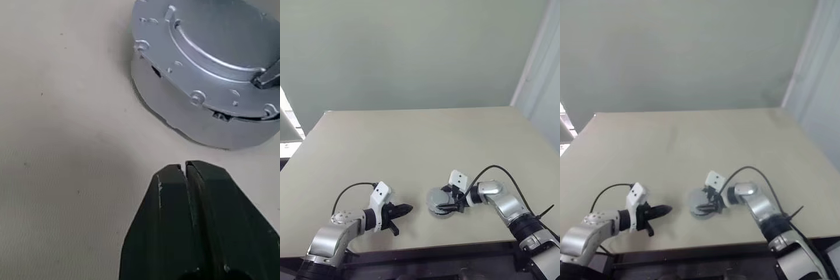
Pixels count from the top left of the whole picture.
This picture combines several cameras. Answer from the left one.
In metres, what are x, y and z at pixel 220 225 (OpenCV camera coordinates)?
(0.015, 0.016, 0.066)

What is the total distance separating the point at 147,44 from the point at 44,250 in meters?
0.10

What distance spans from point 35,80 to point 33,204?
0.06 metres

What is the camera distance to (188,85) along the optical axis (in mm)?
152

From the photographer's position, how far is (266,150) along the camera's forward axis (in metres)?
0.18

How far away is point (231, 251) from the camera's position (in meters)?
0.06

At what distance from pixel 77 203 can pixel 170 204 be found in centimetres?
8.0

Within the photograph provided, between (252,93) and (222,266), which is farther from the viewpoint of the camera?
(252,93)

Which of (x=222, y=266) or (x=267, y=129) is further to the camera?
(x=267, y=129)

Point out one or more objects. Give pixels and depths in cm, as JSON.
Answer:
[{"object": "lid", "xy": [217, 43], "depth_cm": 16.3}, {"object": "motor housing", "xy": [193, 110], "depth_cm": 15.5}]

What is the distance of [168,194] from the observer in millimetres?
76

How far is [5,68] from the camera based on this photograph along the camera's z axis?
16.7 centimetres

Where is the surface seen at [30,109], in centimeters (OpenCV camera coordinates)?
(-5.0, -1.4, 16.1)

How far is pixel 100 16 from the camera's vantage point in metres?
0.20

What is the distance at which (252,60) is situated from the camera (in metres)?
0.16

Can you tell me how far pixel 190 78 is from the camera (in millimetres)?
154

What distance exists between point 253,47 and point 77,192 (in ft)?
0.35
